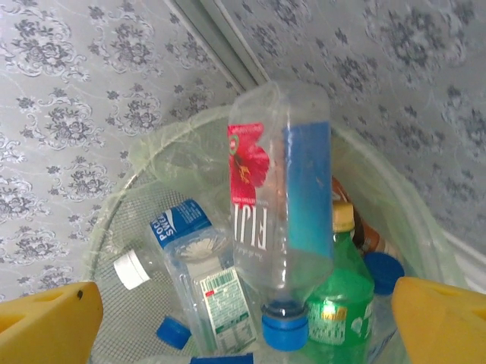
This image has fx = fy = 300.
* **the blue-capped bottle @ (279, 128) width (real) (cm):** 6.1
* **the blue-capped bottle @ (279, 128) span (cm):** 15.7
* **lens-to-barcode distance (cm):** 20.4
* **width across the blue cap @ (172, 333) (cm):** 2.8
